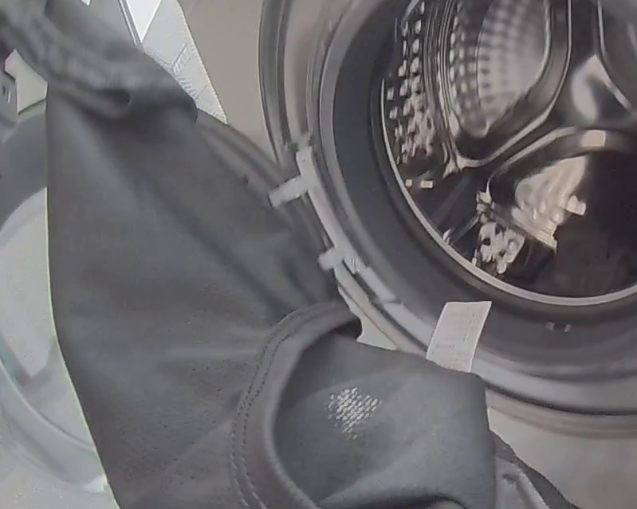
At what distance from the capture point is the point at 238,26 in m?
0.36

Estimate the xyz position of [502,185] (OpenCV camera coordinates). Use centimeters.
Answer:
(27.0, -10.6, 57.2)

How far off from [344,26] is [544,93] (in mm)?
309

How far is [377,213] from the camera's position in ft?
1.27

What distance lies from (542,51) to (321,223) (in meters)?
0.33

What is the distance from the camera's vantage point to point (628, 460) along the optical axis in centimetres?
26.5

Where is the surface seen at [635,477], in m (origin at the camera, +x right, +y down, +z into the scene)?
(0.265, 0.211, 0.269)

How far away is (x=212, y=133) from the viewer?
0.38m

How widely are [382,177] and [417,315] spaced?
139 millimetres

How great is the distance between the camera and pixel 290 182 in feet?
1.32

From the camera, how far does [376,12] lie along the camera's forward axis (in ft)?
0.82

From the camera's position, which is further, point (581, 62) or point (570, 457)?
point (581, 62)

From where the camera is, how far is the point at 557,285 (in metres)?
0.35

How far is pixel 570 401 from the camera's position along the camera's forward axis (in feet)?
0.96

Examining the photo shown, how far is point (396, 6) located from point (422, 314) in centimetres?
26.8

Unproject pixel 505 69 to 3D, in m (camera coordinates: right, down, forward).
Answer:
(0.230, -0.245, 0.470)

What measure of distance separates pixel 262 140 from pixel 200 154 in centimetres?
7.4

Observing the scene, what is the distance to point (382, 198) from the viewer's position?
0.39 meters

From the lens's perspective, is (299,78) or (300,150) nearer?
(299,78)

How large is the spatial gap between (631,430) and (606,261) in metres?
0.17
